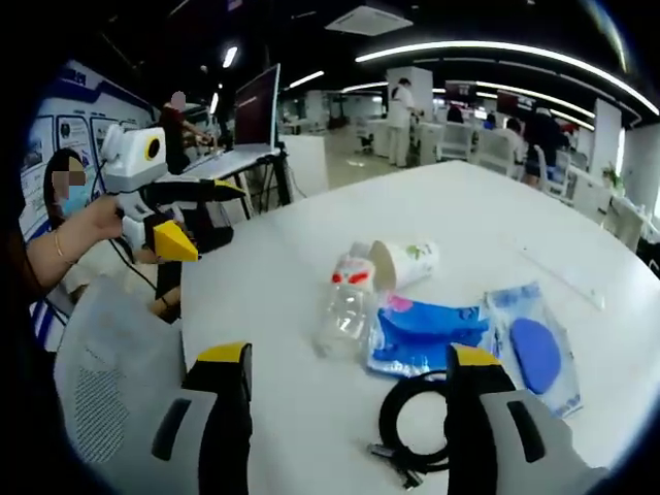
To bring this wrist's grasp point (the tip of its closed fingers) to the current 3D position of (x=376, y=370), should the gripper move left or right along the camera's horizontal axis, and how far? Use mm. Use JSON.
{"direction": "right", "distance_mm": 22}

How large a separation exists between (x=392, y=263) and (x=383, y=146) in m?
4.02

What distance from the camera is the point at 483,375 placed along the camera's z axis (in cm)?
6.4

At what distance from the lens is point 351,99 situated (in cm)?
449.7

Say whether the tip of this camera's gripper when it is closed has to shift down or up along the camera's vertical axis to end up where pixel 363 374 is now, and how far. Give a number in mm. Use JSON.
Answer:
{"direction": "down", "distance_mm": 74}

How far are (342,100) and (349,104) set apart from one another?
0.632ft

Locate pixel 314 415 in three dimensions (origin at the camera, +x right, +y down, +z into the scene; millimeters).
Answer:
(-29, 160, 168)

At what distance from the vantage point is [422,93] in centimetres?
412.9

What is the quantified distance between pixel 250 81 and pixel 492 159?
8.253ft

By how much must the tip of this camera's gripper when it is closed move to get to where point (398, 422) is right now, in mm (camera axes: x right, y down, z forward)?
(40, 106, 26)

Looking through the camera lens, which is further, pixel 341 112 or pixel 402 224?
pixel 341 112

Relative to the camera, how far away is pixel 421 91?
410.2 centimetres

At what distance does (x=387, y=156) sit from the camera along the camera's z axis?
3.74 meters

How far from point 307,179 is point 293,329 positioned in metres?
1.89

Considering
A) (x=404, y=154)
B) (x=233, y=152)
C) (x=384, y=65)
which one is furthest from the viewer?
(x=384, y=65)

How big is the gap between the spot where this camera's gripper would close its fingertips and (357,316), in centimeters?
8.8

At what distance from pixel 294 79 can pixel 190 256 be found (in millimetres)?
5792

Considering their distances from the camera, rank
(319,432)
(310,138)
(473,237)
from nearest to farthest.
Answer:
(319,432) < (473,237) < (310,138)

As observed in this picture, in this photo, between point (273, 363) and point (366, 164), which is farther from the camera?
point (366, 164)

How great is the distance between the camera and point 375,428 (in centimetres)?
15.2

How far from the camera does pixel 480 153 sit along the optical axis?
205.2 cm

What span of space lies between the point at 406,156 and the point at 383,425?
3.70 metres

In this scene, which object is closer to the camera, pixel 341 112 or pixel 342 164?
pixel 342 164

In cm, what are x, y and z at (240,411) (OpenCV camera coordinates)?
(-4.1, 6.3, 6.1)

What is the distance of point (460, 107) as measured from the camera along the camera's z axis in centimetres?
242.3

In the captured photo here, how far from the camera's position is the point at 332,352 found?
0.748 ft

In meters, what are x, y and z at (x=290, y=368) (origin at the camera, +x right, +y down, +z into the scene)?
(-0.059, 0.131, 0.212)
